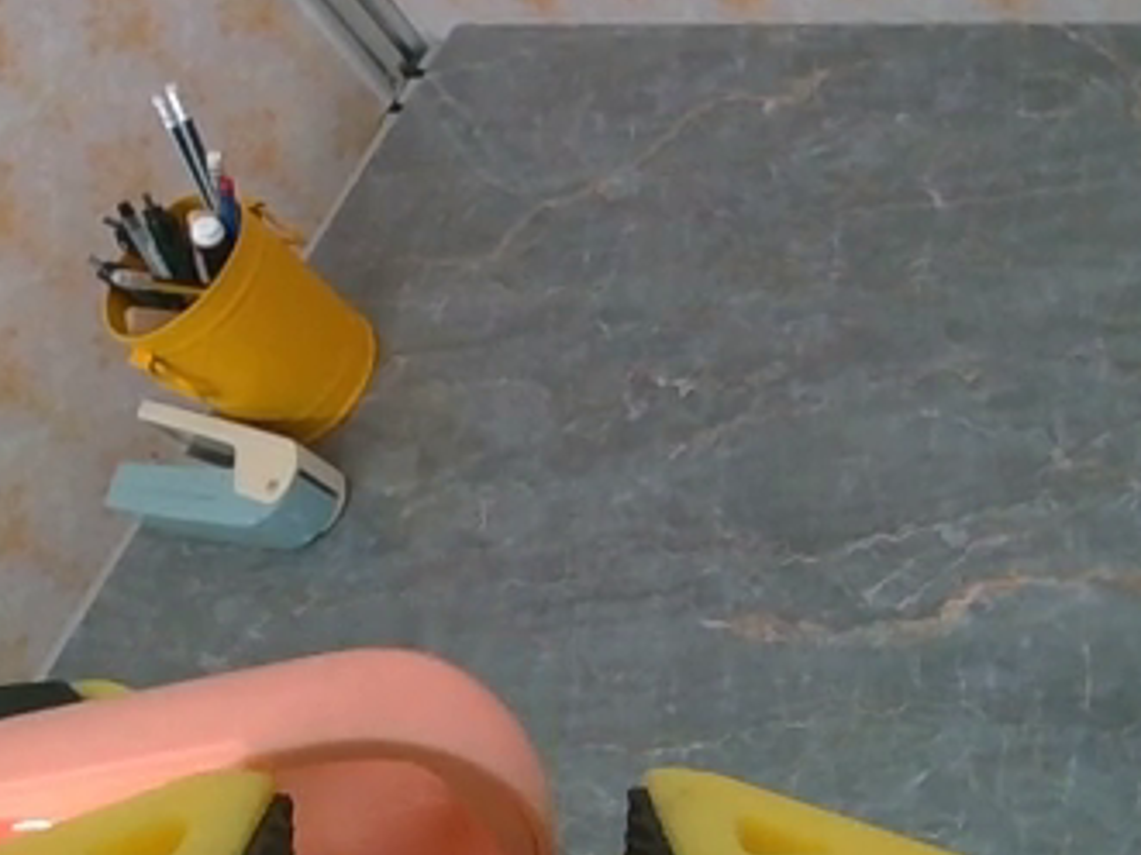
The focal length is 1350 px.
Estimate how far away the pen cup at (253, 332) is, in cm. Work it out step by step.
Real span ≈ 9.0 cm
Edge pixels: (183, 392), (318, 278)
Span in the image = √((318 - 183)² + (392 - 278)²) = 177 px
Depth = focal length × real span / span in the image = 1350 × 9.0 / 177 = 68.6 cm
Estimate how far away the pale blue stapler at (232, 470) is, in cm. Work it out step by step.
Real span ≈ 5.9 cm
Edge pixels: (215, 538), (244, 424)
Span in the image = √((244 - 215)² + (538 - 424)²) = 118 px
Depth = focal length × real span / span in the image = 1350 × 5.9 / 118 = 67.5 cm
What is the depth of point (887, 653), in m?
0.487
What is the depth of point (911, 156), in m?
0.611
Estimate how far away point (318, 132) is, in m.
0.916
